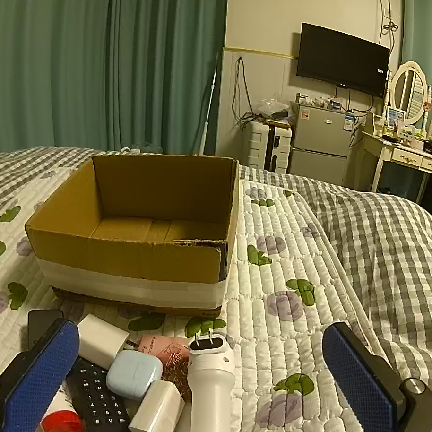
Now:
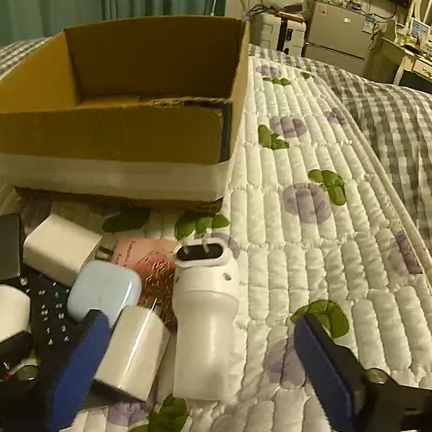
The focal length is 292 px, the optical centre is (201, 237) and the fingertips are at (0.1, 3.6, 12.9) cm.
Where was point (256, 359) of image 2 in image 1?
[250, 417]
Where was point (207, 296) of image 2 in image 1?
[213, 372]
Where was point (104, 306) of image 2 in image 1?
[138, 381]
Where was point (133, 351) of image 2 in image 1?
[159, 411]
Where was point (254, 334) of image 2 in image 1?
[247, 400]
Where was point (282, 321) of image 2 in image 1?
[267, 391]
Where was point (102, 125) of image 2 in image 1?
[137, 255]
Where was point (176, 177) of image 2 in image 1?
[188, 293]
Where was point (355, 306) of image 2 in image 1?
[319, 374]
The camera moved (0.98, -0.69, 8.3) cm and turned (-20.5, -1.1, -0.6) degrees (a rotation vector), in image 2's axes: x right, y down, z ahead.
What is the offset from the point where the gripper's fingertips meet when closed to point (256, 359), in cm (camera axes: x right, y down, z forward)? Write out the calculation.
In image 1: (250, 417)
Lens distortion: too large to triangulate
Estimated depth: about 17.1 cm
Right of the camera: about 3.5 cm
Down from the camera: about 7.8 cm
From the fingertips = (right, down, depth) - fingertips = (3.5, 7.8, 17.1) - (0.1, 3.6, 12.9) = (3.4, 4.2, 4.2) cm
If I closed now, would that point be between the fingertips? no
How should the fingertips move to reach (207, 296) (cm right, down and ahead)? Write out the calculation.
In image 1: (213, 372)
Lens distortion: too large to triangulate
Estimated depth: about 16.7 cm
Right of the camera = (x - centre x) * depth / focal length = (207 - 201) * 16.7 / 292 = 0.3 cm
Down from the camera = (y - centre y) * depth / focal length = (296 - 237) * 16.7 / 292 = 3.4 cm
From the fingertips = (right, down, depth) - fingertips = (0.3, 3.4, 16.7) - (0.1, 3.6, 12.9) = (0.2, -0.2, 3.8) cm
If I closed now, would that point be between the fingertips? no
